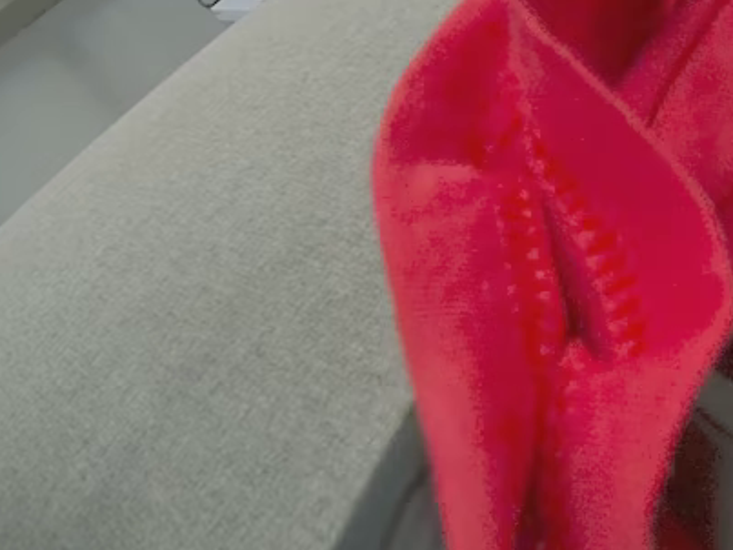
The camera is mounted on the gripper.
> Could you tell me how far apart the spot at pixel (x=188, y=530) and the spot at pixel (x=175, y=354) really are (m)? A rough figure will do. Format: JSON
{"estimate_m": 0.07}
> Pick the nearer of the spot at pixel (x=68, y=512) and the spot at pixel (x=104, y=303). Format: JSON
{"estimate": "spot at pixel (x=68, y=512)"}
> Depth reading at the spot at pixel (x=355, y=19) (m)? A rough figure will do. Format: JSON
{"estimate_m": 0.45}
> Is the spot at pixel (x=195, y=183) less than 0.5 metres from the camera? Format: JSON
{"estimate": true}
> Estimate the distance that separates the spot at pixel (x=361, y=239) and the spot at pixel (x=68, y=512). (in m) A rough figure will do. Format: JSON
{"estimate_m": 0.11}
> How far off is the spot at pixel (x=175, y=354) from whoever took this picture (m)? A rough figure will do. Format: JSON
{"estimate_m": 0.30}
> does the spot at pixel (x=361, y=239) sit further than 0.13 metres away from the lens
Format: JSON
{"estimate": true}
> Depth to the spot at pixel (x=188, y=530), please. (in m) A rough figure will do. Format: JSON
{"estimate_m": 0.25}
